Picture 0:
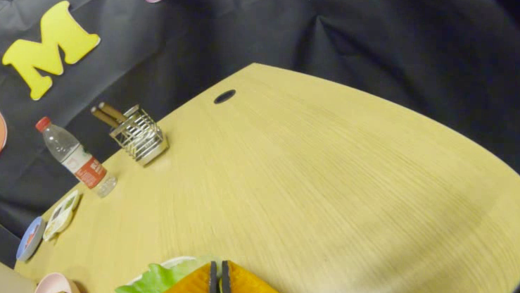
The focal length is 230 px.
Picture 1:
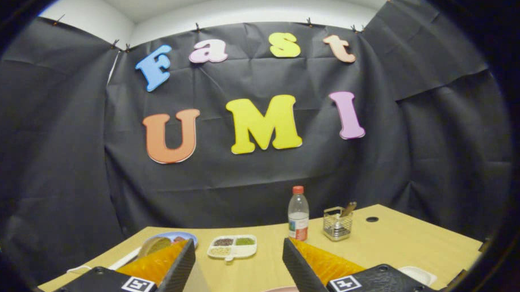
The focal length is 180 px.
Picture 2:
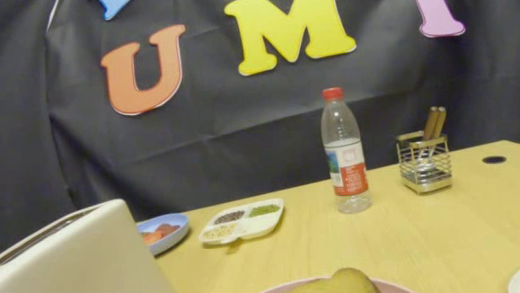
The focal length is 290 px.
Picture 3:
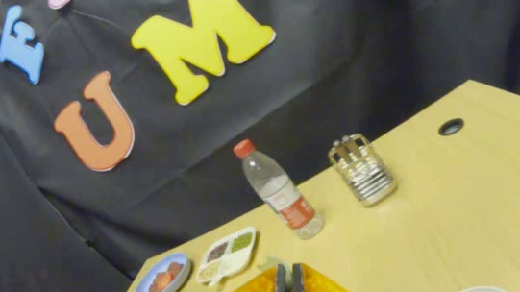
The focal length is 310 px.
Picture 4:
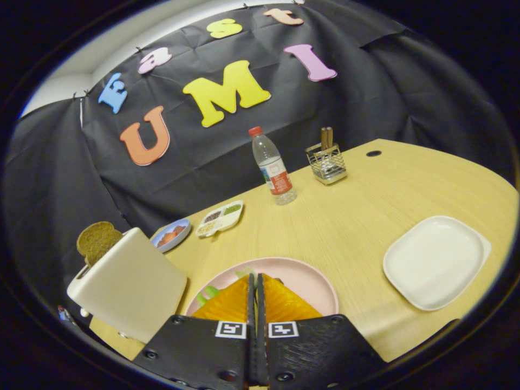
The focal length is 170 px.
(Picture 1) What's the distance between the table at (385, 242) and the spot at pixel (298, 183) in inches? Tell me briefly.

Around 22.1 inches.

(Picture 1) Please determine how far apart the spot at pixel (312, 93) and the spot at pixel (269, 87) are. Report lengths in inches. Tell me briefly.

Estimated: 9.6 inches.

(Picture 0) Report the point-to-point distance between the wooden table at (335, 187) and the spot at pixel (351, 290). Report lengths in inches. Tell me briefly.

Approximately 4.1 inches.

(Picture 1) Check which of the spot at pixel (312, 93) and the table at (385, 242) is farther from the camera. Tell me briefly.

The more distant is the spot at pixel (312, 93).

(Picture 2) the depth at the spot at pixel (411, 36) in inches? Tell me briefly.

Somewhere near 29.9 inches.

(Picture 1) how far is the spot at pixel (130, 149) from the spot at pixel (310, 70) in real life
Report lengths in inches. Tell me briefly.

About 44.9 inches apart.

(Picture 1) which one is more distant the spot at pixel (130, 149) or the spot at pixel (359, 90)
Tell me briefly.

The spot at pixel (359, 90) is deeper.

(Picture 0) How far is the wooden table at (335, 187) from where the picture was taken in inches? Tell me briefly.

Close to 7.6 inches.

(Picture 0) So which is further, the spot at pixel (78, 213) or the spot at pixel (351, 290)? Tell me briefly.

I think the spot at pixel (78, 213).

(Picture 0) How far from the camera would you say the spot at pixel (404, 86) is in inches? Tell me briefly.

Around 23.0 inches.

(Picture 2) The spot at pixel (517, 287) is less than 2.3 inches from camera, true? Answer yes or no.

no

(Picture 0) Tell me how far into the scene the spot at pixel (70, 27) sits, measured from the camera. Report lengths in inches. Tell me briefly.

It's roughly 18.1 inches from the lens.

